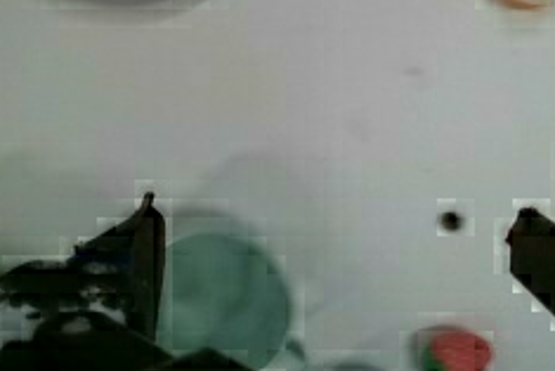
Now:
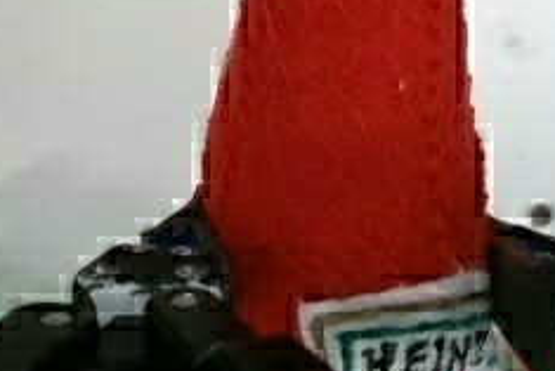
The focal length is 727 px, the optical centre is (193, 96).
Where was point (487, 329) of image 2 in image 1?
moved
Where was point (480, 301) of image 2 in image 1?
moved
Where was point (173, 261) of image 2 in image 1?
on the gripper
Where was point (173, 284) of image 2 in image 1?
on the gripper
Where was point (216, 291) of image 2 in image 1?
on the gripper
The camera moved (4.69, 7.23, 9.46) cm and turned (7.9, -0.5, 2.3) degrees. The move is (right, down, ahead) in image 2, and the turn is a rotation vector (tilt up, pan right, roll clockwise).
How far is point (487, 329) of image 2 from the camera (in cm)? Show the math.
In image 1: it moved, so can't triangulate
Estimated depth ≈ 13.3 cm
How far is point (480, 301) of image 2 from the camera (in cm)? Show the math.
In image 1: it moved, so can't triangulate
Estimated depth ≈ 13.3 cm
